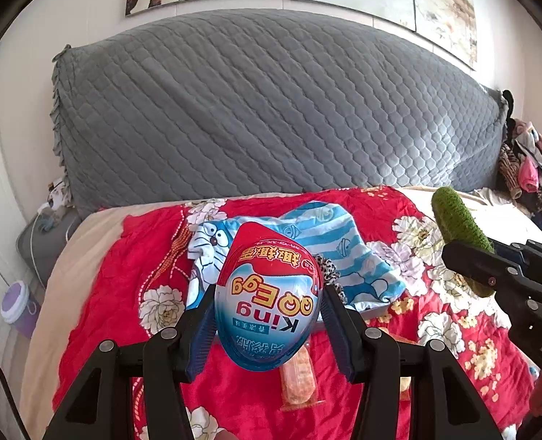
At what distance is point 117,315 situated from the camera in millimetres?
287

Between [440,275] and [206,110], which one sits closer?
[440,275]

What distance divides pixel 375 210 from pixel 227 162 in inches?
16.62

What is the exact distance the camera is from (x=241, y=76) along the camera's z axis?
0.516 m

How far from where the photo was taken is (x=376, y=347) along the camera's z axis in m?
0.065

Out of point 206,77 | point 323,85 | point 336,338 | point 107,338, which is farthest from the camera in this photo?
point 323,85

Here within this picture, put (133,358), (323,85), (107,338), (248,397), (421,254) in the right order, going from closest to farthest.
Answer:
(133,358)
(248,397)
(107,338)
(421,254)
(323,85)

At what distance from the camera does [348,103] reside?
0.585 m

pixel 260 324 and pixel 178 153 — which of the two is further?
pixel 178 153

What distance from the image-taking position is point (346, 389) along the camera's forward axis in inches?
8.72

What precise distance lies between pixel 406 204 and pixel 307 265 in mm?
571

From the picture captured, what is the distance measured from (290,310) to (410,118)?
2.725 feet

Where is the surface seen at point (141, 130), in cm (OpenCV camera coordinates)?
(-36.7, -25.7, 52.3)

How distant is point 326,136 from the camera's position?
2.055 ft

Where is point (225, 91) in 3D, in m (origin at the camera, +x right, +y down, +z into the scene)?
(-0.123, -0.351, 0.527)

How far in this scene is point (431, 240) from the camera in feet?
1.395

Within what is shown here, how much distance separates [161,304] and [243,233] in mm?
306

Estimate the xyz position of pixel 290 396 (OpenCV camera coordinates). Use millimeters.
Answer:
(24, 212, 209)

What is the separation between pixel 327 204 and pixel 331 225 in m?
0.043

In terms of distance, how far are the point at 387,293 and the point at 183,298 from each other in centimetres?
33.0

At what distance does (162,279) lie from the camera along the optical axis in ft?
1.214

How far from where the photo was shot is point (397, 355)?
5.9 cm

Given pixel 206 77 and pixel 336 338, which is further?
pixel 206 77
